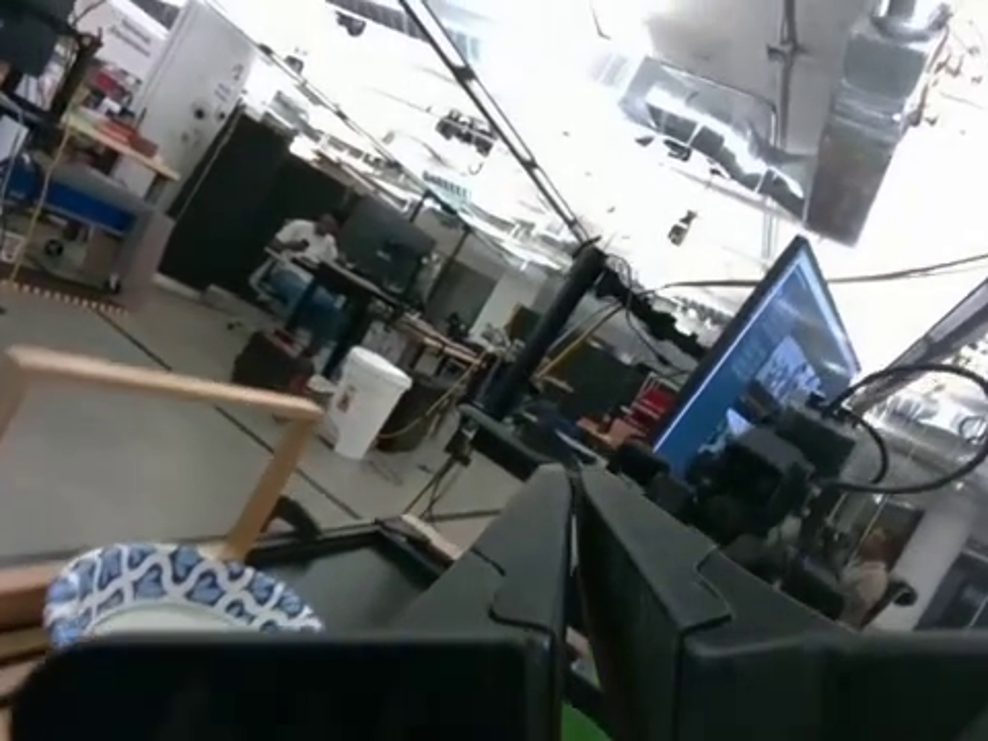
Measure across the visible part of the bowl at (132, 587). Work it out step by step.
Actual size ≈ 15.9 cm
Opposite edges: (46, 598), (283, 583)
Apparent size = √((283 − 46)² + (598 − 583)²) = 237 px
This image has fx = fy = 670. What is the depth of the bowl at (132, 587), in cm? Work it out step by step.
Depth = focal length × actual size / apparent size = 670 × 15.9 / 237 = 44.9 cm
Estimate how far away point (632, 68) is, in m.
4.123
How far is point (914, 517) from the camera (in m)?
4.659
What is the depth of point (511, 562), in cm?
7.0
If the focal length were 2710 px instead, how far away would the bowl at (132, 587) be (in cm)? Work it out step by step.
Depth = focal length × actual size / apparent size = 2710 × 15.9 / 237 = 181.8 cm
